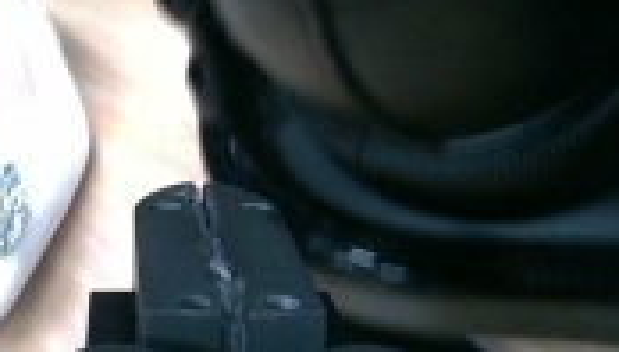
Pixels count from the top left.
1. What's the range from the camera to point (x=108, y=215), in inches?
Approx. 12.9 in
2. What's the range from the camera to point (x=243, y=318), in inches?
Approx. 3.2 in
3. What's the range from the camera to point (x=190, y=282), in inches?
Approx. 3.4 in
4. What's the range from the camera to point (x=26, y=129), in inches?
Approx. 13.7 in
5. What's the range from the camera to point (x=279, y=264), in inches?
Approx. 3.6 in
